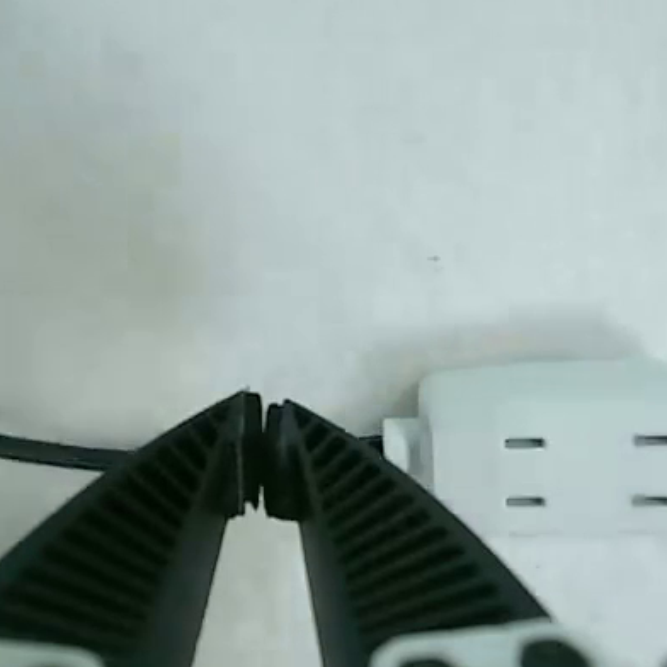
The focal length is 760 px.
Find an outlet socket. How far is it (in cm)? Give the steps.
Position in the image: (555, 451)
Opposite edges: (540, 362), (542, 535)
Span in pixels = √((542 - 540)² + (535 - 362)²) = 173 px
Real span ≈ 3.4 cm
Depth = focal length · real span / span in pixels = 760 · 3.4 / 173 = 14.9 cm
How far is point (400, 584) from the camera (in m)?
0.09
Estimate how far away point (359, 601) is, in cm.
9.1
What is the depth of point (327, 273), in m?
0.15
